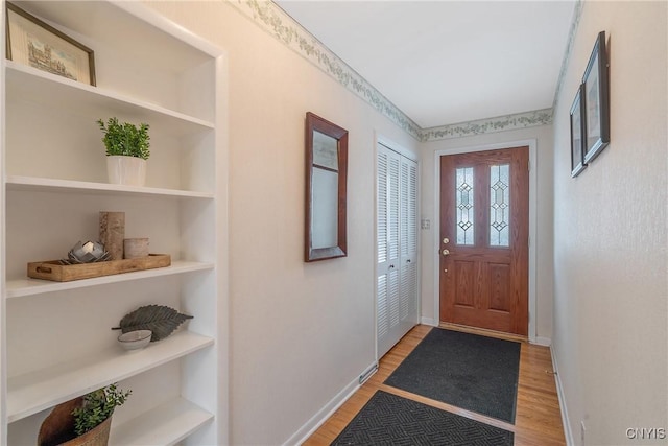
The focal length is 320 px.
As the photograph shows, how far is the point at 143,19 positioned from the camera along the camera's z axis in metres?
1.02

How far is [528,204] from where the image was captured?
336cm

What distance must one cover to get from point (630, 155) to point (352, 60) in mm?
1797

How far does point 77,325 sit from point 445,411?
2.17m

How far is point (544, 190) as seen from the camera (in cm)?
327

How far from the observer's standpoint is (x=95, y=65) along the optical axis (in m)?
1.09

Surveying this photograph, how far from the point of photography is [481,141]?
11.7ft

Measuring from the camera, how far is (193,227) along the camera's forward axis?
1343 millimetres

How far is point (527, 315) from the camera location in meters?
3.40

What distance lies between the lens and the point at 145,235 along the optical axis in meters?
1.25

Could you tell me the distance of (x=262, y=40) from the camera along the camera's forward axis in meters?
1.60

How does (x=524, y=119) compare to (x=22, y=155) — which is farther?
(x=524, y=119)

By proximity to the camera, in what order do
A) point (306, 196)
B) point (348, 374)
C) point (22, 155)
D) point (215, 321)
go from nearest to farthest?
point (22, 155)
point (215, 321)
point (306, 196)
point (348, 374)

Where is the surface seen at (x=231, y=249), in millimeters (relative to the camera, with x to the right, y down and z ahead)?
(-462, 117, 1439)

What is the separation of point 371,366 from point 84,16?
2.73 meters

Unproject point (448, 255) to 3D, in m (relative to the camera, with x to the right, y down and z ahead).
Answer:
(1.35, 0.38, 3.79)

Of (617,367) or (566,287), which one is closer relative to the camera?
(617,367)

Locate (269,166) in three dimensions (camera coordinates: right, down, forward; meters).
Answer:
(-0.33, -0.29, 1.65)

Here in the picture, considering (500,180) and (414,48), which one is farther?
(500,180)

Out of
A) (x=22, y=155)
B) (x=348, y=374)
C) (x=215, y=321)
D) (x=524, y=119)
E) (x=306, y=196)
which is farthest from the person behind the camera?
(x=524, y=119)

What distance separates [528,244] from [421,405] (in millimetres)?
2101

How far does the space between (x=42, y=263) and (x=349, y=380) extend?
2046 mm

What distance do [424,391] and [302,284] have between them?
136 centimetres
